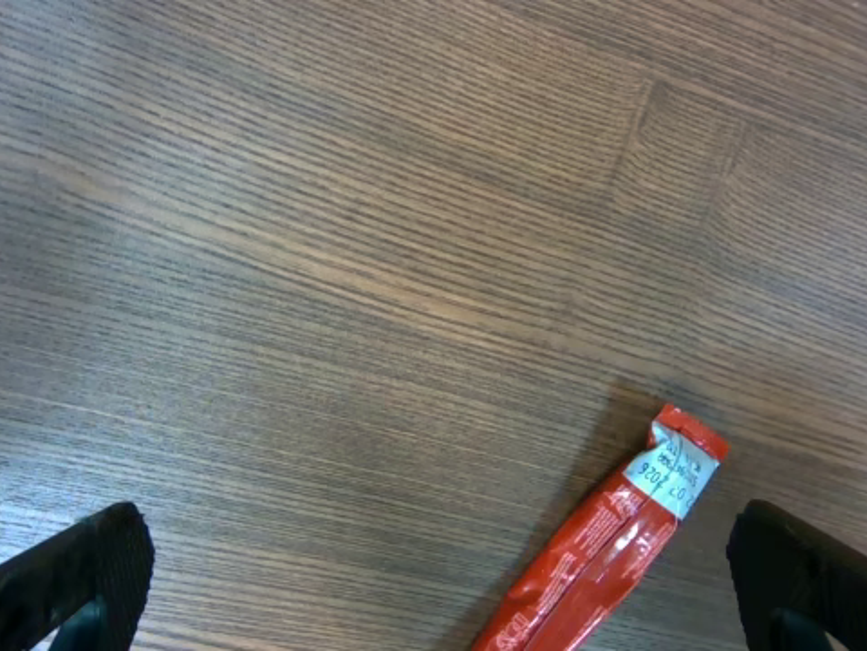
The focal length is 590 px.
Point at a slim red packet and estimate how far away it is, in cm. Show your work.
Position in the image: (584, 572)
Opposite edges: (568, 520), (640, 578)
Span in pixels = √((640 − 568)² + (578 − 520)²) = 92 px
Physical span ≈ 3.0 cm
Distance = focal length × physical span / span in pixels = 590 × 3.0 / 92 = 19.2 cm
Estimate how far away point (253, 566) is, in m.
0.19
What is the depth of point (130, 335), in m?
0.18
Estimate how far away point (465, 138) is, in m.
0.18
